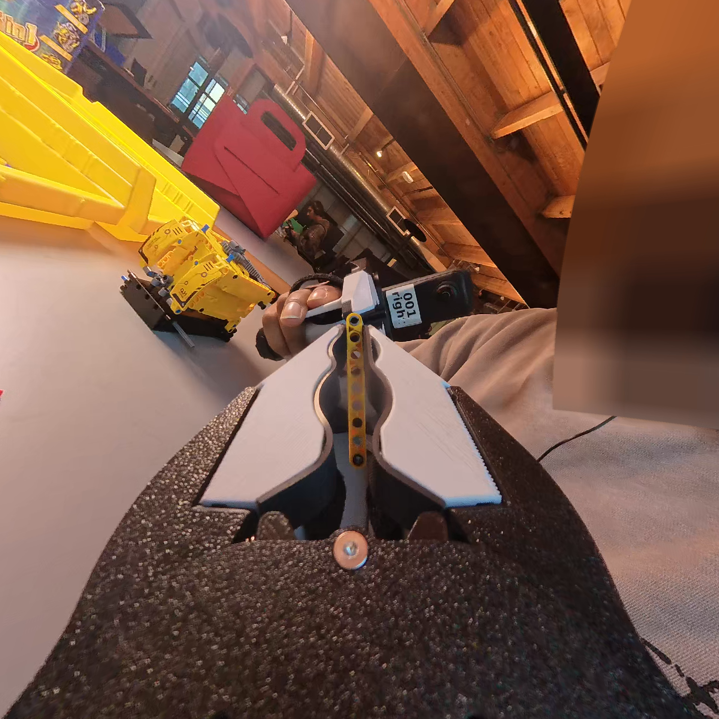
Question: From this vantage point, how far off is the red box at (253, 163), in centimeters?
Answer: 91.5 cm

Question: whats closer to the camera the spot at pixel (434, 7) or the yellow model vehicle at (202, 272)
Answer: the yellow model vehicle at (202, 272)

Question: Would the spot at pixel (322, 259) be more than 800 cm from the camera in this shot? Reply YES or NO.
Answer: NO

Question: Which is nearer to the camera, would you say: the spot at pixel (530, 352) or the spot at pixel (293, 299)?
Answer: the spot at pixel (293, 299)

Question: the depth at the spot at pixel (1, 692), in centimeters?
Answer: 9.9 cm

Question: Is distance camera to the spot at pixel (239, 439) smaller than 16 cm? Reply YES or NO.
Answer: YES

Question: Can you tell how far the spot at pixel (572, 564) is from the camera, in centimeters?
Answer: 5.4 cm

